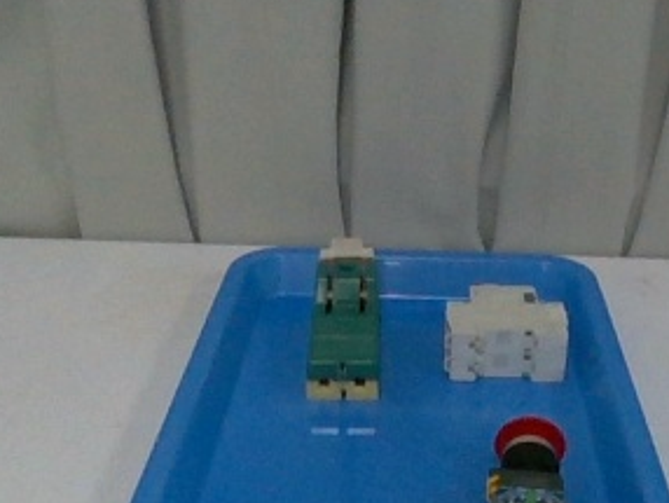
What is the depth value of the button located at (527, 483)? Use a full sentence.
The range from the camera to the button located at (527, 483) is 17.4 inches.
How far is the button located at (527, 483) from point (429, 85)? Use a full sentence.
The vector from the button located at (527, 483) to point (429, 85) has a length of 13.1 inches.
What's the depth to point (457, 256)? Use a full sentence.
Point (457, 256) lies at roughly 26.8 inches from the camera.
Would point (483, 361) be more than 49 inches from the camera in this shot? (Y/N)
N
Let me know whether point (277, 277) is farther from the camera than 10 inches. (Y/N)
Y
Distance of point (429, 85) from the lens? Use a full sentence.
The depth at point (429, 85) is 26.7 inches.
